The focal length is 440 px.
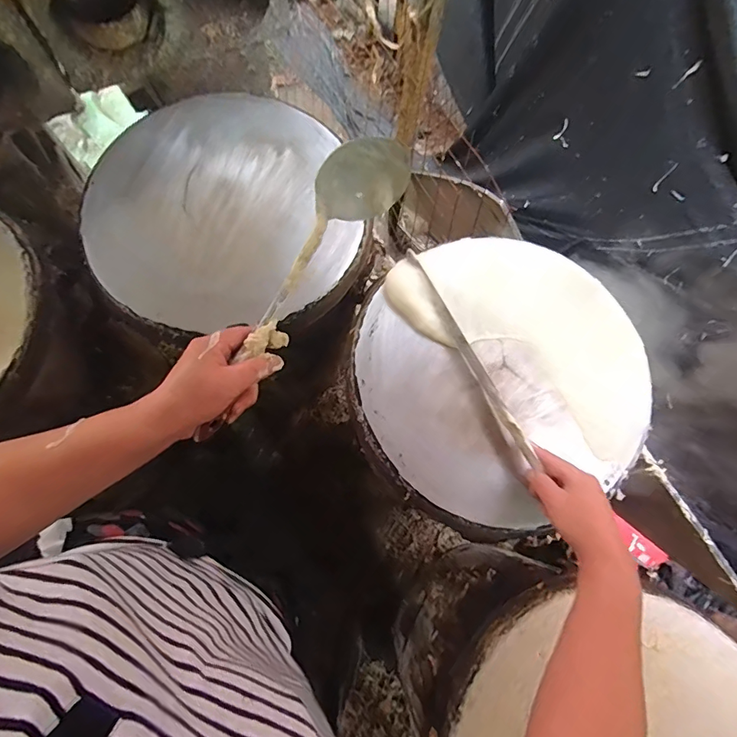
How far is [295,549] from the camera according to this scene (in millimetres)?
1211

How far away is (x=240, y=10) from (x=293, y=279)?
613 millimetres

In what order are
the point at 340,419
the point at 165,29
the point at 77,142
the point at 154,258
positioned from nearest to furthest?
the point at 154,258, the point at 165,29, the point at 340,419, the point at 77,142

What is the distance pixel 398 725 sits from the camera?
0.850 m

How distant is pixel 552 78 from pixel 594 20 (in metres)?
0.143

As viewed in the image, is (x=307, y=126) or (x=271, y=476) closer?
(x=307, y=126)

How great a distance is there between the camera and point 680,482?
1.402 m

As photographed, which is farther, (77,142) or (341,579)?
(77,142)

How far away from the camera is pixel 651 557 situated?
3.888 feet

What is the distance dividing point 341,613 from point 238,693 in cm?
103.7

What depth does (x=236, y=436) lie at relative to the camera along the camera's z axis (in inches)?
53.13

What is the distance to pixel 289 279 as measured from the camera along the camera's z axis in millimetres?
422

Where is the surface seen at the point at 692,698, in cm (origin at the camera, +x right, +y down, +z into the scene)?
(34.3, 35.0, 46.2)

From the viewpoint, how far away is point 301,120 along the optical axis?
609 millimetres

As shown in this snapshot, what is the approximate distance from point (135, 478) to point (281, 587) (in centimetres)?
47.3

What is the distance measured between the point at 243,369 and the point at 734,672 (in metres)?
0.604

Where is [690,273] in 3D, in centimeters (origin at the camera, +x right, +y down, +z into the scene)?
(74.7, -22.2, 101.5)

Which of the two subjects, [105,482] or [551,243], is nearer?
[105,482]

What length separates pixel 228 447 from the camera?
1.340 meters

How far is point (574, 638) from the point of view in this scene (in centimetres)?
37.2

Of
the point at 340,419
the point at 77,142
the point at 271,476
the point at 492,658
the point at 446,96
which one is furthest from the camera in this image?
the point at 446,96

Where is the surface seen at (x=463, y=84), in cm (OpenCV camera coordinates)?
(29.5, -87.9, 135.0)

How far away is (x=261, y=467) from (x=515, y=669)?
0.851 meters
